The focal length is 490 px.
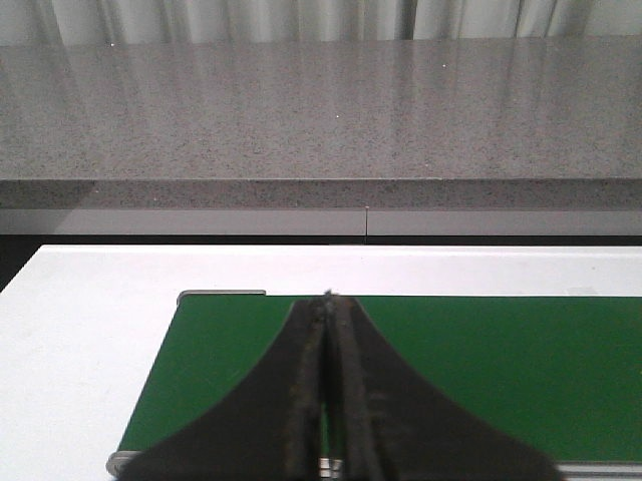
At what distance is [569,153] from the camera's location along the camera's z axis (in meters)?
0.591

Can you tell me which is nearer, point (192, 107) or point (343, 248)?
point (343, 248)

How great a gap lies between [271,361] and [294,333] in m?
0.013

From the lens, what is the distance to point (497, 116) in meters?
0.695

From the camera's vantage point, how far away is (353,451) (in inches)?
2.77

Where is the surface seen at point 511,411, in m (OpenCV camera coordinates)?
(0.127, 0.130, 0.333)

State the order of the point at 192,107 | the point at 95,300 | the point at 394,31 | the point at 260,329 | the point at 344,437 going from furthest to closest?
the point at 394,31, the point at 192,107, the point at 95,300, the point at 260,329, the point at 344,437

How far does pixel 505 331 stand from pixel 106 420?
33.6 centimetres

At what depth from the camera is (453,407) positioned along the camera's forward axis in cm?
7.1

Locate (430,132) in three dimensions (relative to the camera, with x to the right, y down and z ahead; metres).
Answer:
(0.145, -0.114, 0.658)

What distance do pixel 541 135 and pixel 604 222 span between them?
0.134 m

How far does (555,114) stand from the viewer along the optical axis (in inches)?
27.38

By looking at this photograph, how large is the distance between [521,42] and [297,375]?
111.0 cm

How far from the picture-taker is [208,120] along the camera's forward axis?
714 mm

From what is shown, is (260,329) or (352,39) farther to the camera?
(352,39)

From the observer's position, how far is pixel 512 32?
3.536 ft

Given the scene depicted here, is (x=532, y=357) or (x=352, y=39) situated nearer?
(x=532, y=357)

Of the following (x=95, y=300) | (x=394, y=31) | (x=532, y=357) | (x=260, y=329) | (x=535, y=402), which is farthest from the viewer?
(x=394, y=31)

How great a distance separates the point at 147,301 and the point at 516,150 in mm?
464

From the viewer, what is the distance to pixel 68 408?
0.426 meters

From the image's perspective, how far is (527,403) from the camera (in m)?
0.338

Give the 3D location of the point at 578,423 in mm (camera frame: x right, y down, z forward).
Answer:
(167, 134, 324)

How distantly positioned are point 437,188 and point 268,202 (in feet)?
0.643
